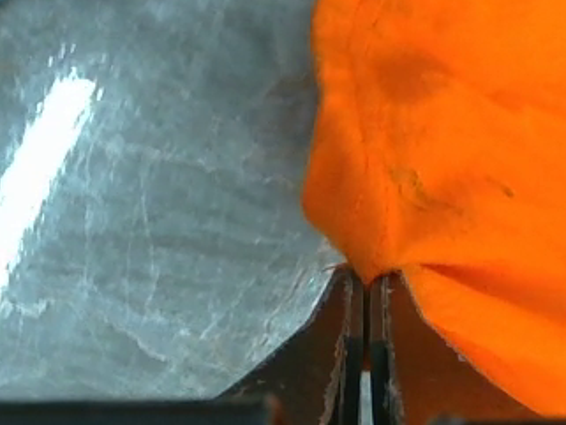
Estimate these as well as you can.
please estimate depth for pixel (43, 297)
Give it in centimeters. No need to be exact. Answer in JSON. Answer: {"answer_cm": 22}
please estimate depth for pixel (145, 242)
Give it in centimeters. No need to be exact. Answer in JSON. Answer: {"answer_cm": 22}
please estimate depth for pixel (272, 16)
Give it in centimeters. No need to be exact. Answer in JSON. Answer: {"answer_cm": 22}
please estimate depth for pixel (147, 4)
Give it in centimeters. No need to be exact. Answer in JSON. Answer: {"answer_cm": 21}
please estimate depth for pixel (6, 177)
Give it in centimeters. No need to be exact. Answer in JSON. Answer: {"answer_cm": 21}
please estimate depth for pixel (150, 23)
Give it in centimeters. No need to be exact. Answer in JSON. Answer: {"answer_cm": 21}
